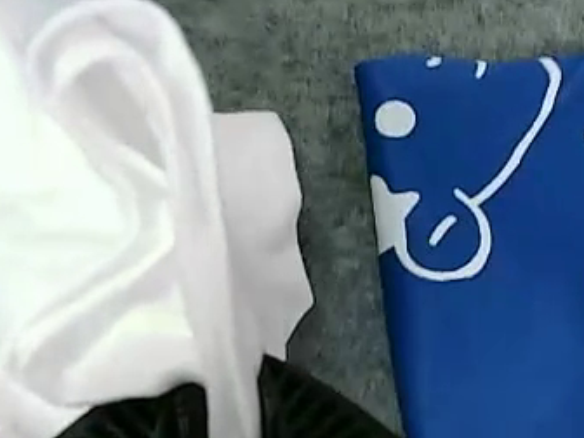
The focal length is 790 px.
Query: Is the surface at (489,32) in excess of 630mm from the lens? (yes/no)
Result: no
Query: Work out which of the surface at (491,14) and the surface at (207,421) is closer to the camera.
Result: The surface at (207,421) is the nearer one.
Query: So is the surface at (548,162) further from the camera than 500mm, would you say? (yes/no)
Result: no
